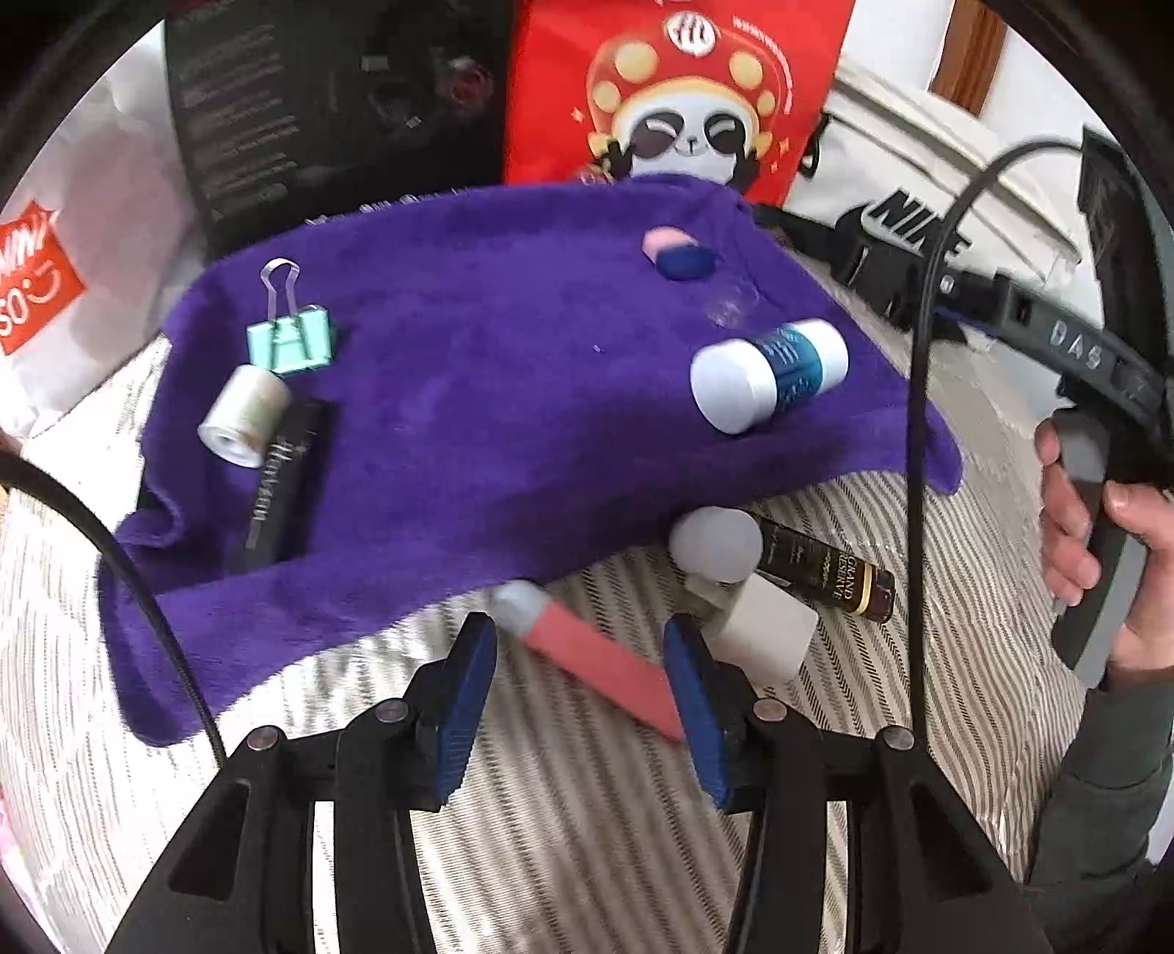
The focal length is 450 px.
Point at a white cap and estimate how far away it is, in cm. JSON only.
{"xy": [715, 544], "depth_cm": 12.8}
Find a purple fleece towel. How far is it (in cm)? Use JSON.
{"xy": [519, 425], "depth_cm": 16.9}
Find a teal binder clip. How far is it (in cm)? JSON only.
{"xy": [291, 343], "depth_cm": 16.3}
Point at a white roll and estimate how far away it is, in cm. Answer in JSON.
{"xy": [238, 428], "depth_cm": 12.8}
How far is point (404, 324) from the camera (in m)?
0.190
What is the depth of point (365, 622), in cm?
12.3
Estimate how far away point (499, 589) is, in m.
0.136
